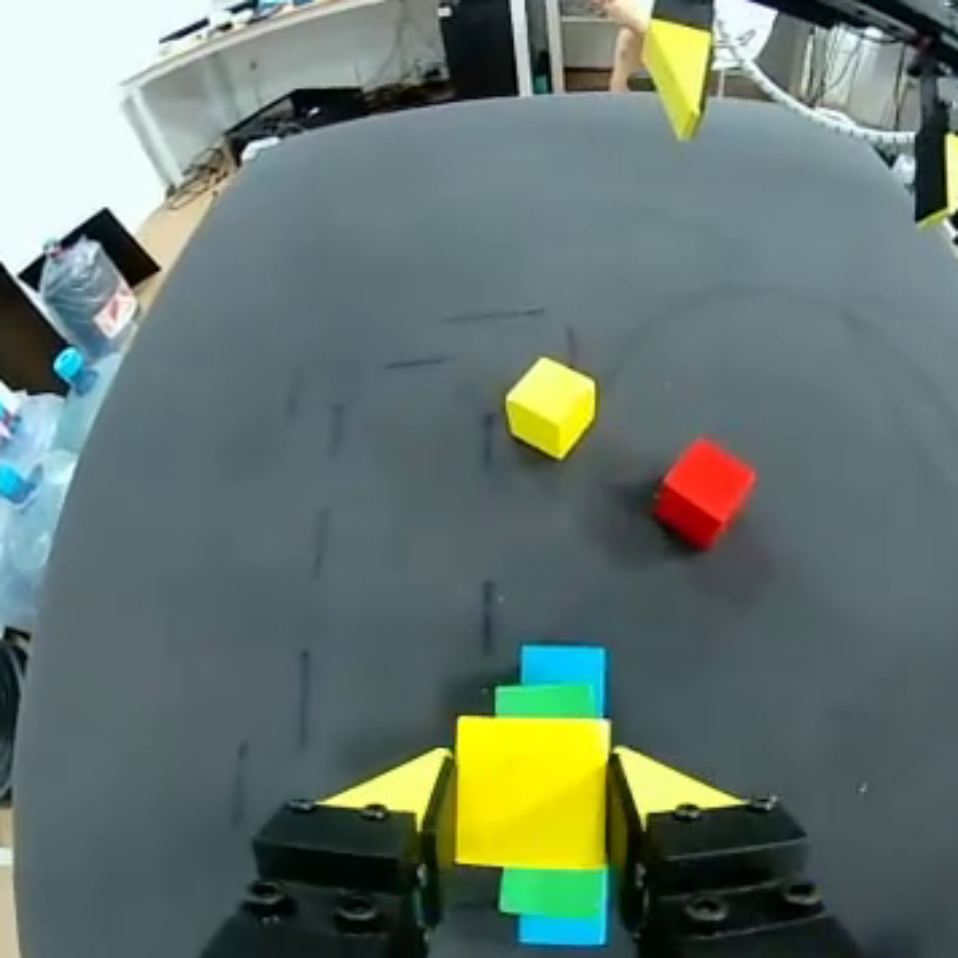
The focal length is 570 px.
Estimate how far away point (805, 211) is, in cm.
35.4
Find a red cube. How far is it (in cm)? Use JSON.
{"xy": [709, 483], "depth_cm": 22.8}
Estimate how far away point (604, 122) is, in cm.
42.7
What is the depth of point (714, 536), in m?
0.233
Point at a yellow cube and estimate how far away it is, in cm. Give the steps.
Pixel: (553, 402)
Edge pixels: (530, 446), (569, 369)
Span in pixels = √((569 - 530)² + (446 - 369)²) = 86 px
True span ≈ 4.1 cm
Distance = focal length × true span / span in pixels = 570 × 4.1 / 86 = 27.2 cm
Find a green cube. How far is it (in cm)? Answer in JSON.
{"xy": [553, 698], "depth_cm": 16.9}
